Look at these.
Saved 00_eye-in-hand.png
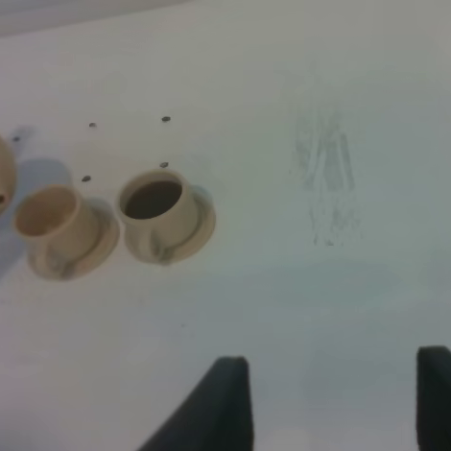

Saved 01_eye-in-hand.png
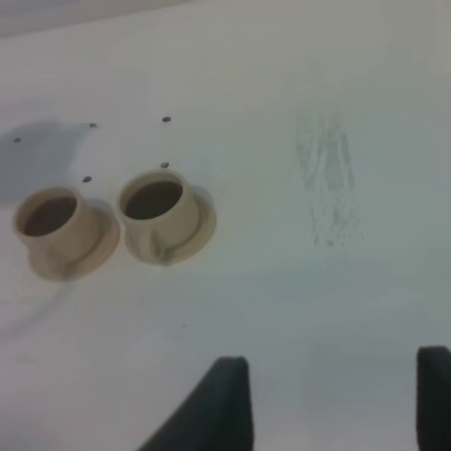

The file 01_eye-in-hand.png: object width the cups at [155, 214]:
7.4 centimeters
